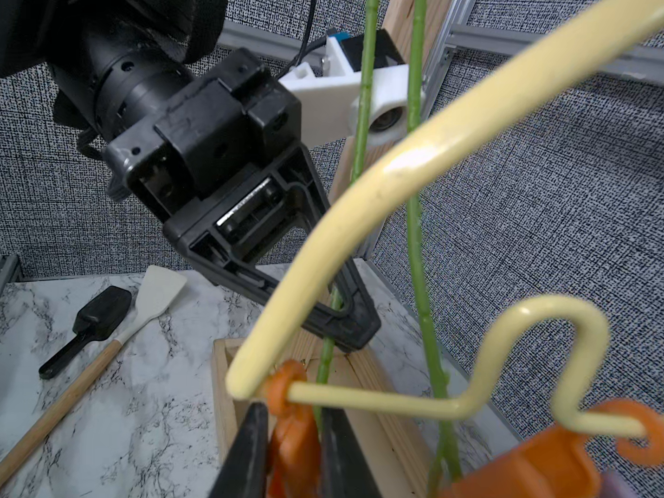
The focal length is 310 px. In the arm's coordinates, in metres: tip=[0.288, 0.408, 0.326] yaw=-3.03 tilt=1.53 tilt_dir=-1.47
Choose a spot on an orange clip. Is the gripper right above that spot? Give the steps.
Orange clip: pixel (295, 449)
Spot straight below the gripper: (293, 422)
Error right in the image ≈ -0.001 m
Error up in the image ≈ -0.012 m
Image right, in the arm's axes = (cos(yaw), sin(yaw)) = (cos(-3.03), sin(-3.03)) = (-0.994, -0.111)
Image up, in the arm's axes = (-sin(yaw), cos(yaw)) = (0.111, -0.994)
Move = error right · image right + error up · image up = -0.001 · (-0.994, -0.111) + (-0.012) · (0.111, -0.994) = (0.000, 0.012) m
Target = tip + move = (0.288, 0.408) + (0.000, 0.012) = (0.288, 0.420) m
Distance to move = √(0.000² + 0.012²) = 0.012 m
Lined up (within 0.02 m)? 0.012 < 0.02, so yes
